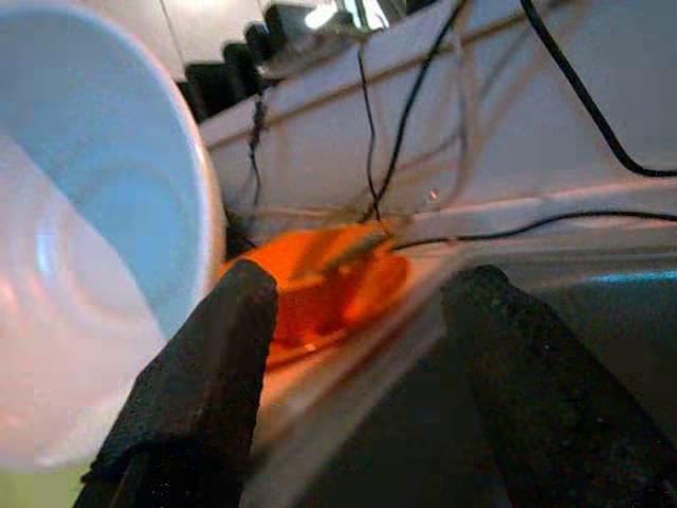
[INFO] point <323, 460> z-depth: 21.7cm
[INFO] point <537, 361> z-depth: 6.7cm
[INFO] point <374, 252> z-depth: 31.3cm
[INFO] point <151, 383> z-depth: 6.3cm
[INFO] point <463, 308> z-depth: 9.4cm
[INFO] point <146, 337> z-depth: 18.0cm
